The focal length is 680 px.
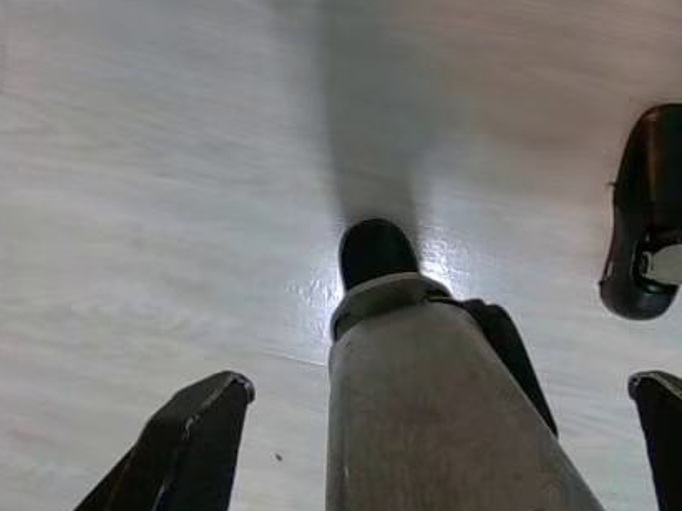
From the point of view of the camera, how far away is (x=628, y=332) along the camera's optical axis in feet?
1.98

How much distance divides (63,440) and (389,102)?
1.376ft

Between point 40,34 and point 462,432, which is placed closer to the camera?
point 462,432

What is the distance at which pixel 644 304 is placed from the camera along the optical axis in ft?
1.85

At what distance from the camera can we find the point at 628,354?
603 millimetres

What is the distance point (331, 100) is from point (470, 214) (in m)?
0.15

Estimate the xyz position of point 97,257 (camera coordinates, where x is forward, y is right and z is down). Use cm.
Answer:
(59.3, -20.7, 0.3)

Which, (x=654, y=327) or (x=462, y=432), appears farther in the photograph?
(x=654, y=327)

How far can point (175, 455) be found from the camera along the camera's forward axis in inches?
3.36

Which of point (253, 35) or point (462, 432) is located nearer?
point (462, 432)

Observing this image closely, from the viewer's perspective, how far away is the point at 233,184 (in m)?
0.58

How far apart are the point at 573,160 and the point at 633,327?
168 mm

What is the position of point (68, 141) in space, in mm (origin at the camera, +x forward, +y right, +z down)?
(573, -222, -93)

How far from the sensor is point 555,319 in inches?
23.64

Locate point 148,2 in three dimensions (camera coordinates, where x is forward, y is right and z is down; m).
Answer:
(0.558, -0.153, -0.202)

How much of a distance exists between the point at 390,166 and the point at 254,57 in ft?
0.47

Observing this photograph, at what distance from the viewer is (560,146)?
1.909 ft

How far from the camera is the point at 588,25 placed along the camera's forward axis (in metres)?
0.55

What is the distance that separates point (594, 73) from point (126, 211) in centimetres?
41.3

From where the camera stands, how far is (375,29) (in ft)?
1.83

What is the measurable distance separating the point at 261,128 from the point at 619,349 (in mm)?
377
